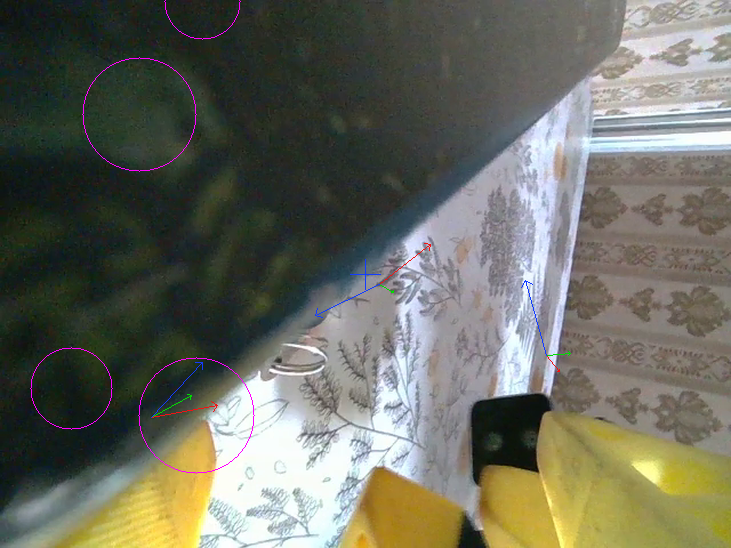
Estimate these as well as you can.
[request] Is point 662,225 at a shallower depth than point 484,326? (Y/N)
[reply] N
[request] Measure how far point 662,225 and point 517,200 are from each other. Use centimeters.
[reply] The actual distance between point 662,225 and point 517,200 is close to 42.7 cm.
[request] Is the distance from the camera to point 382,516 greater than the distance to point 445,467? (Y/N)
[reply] N
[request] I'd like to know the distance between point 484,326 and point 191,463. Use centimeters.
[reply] The estimated distance from point 191,463 to point 484,326 is 24.4 cm.
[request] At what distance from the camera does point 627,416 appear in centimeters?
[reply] The z-distance from the camera to point 627,416 is 59.4 cm.
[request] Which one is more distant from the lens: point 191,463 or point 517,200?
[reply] Between point 191,463 and point 517,200, the more distant from the lens is point 517,200.
